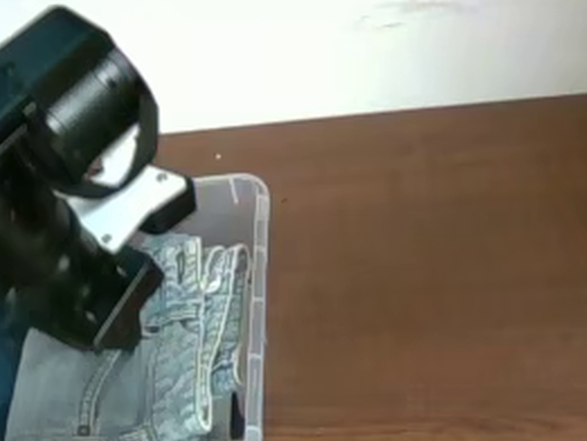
The distance between the lens and the surface at (417, 183) is thirty-two inches.
The range from the camera to the surface at (52, 120) is fourteen inches.
In this image, the depth of the surface at (73, 28) is roughly fourteen inches.
The surface at (493, 374) is more remote from the camera than the surface at (136, 401) by four inches.
Along the camera's viewing axis, the surface at (360, 349) is twenty-six inches out.
In camera coordinates, the surface at (214, 412) has a depth of twenty inches.
